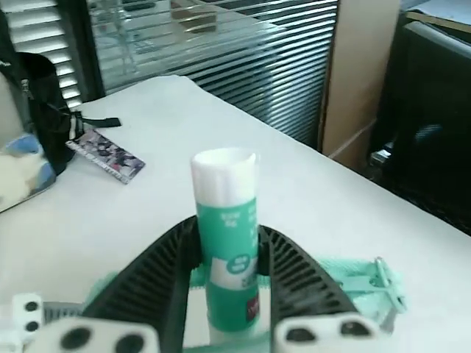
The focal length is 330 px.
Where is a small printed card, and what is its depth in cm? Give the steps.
Pixel: (92, 145)
Edges: (79, 137), (136, 173)
Apparent size = √((136 - 79)² + (173 - 137)²) = 67 px
True size ≈ 9.4 cm
Depth = focal length · true size / apparent size = 330 · 9.4 / 67 = 46.3 cm
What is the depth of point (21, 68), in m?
0.38
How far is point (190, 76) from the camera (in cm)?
81.2
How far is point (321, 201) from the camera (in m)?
0.46
